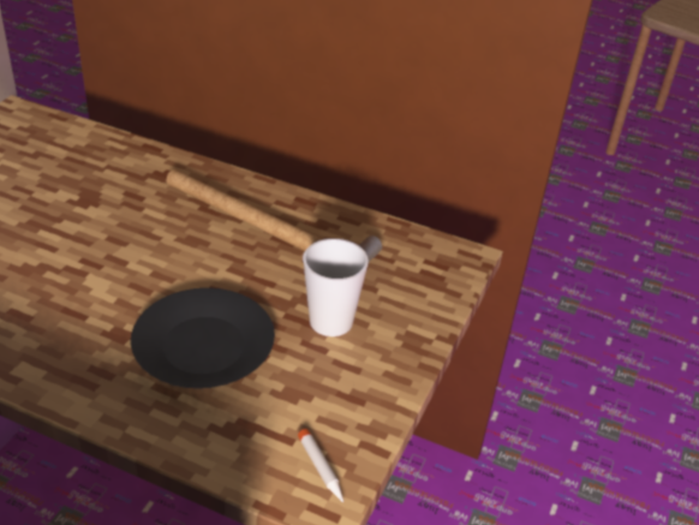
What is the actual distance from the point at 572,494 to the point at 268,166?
35.57 inches

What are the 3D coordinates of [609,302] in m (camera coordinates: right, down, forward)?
(0.663, 0.101, 2.303)

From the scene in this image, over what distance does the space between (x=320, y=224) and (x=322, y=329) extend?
0.230m

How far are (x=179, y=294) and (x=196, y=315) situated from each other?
0.114ft

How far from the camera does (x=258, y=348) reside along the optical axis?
1090mm

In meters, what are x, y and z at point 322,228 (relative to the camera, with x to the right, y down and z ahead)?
(-0.039, -0.049, 1.302)

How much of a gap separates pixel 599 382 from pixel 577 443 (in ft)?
0.666

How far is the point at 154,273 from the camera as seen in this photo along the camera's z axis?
1.204 metres

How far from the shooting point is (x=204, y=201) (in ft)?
4.330

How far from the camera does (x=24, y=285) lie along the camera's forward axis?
117.0 centimetres

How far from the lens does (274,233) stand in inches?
49.85

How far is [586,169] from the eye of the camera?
2.771 metres

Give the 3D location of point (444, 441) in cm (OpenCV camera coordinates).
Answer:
(20.1, 37.7, 189.9)

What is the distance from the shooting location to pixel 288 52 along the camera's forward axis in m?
1.500

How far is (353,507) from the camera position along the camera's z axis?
3.087ft

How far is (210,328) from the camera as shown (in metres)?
1.125

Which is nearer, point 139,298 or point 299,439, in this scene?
point 299,439

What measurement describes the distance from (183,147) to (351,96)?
0.399m

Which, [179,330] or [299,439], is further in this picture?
[179,330]

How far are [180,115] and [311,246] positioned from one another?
688mm
